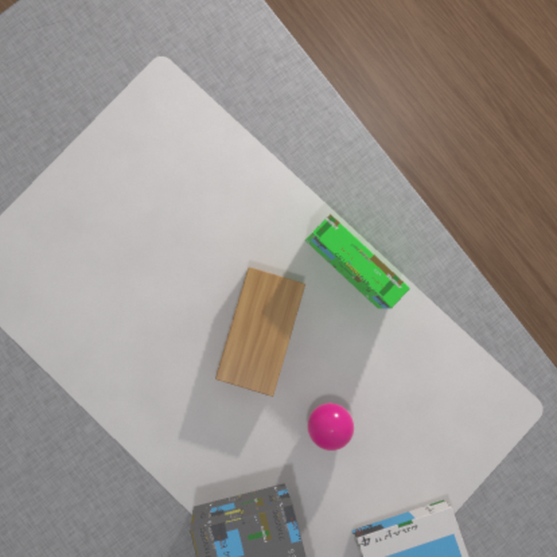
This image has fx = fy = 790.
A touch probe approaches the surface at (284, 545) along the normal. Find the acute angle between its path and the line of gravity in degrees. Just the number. 0
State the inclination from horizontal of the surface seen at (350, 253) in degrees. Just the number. 0
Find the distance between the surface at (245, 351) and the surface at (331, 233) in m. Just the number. 0.14
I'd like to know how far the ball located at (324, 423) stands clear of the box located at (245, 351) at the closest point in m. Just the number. 0.04
